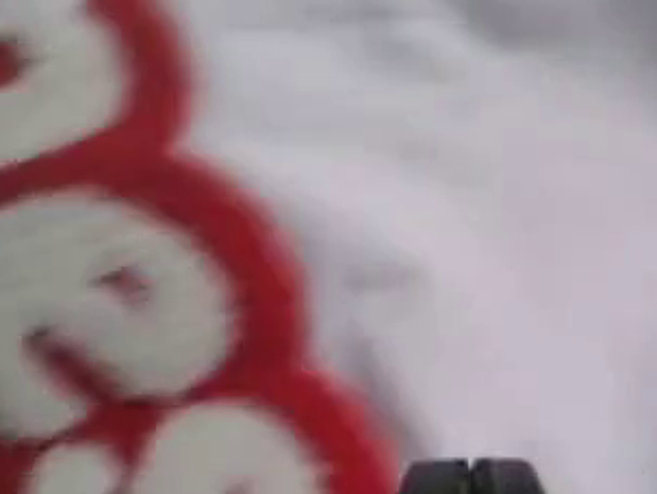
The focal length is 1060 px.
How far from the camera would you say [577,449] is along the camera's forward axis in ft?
0.60

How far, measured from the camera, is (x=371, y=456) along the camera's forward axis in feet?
0.59

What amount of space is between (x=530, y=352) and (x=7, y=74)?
10.6cm

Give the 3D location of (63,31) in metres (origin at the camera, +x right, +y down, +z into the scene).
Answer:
(-0.048, -0.039, 0.204)

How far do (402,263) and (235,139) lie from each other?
37 mm

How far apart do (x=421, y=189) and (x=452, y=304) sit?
23mm

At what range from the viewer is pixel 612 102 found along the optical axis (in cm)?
20.7

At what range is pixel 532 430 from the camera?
7.23 inches

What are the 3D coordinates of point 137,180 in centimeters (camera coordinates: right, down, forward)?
(-3.3, -1.1, 19.1)

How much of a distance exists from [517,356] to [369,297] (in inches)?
1.12

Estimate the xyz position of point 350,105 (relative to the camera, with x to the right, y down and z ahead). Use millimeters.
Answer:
(4, -27, 202)

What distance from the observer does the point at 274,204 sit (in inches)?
7.43

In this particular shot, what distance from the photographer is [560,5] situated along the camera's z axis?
0.672 ft

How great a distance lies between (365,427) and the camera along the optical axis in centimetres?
18.0

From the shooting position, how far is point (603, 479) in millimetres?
183

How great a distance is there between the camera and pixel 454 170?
0.659 ft
